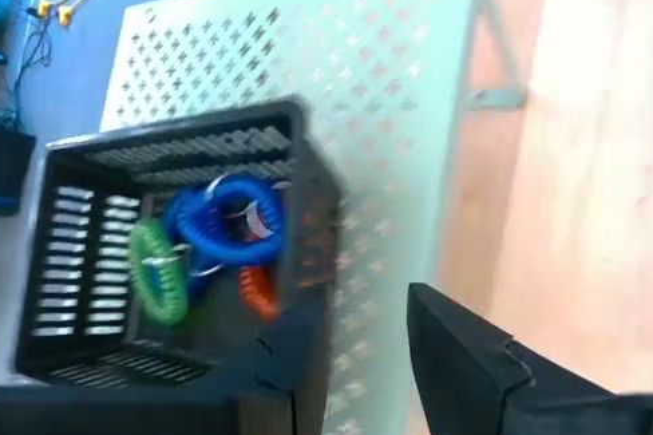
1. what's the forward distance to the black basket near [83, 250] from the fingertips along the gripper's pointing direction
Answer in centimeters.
approximately 12cm
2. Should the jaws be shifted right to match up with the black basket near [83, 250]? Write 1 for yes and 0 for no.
0
